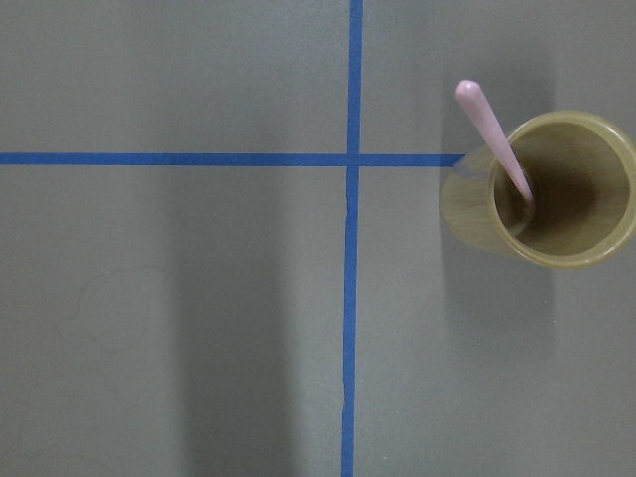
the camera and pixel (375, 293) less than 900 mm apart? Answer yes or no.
Yes

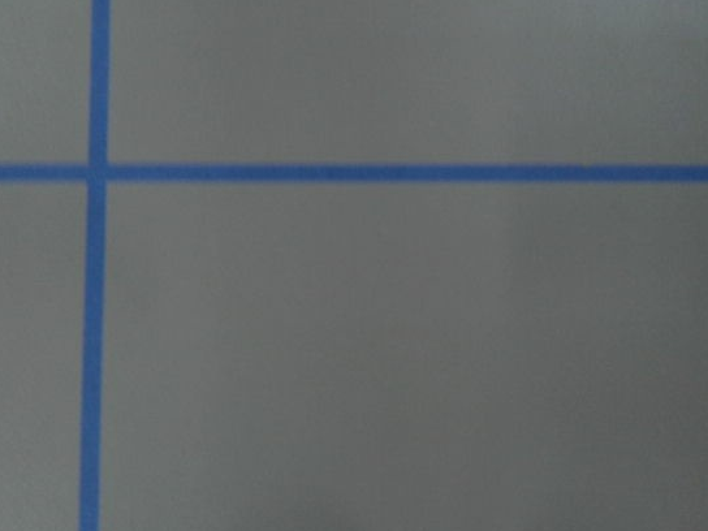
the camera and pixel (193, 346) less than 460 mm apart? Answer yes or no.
Yes

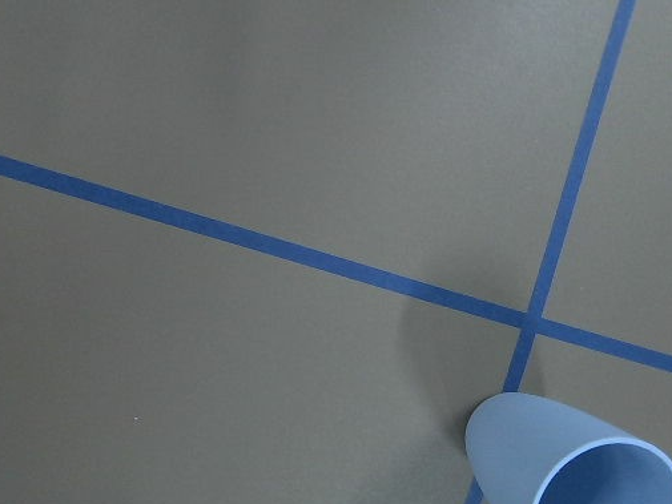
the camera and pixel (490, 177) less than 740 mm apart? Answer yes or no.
Yes

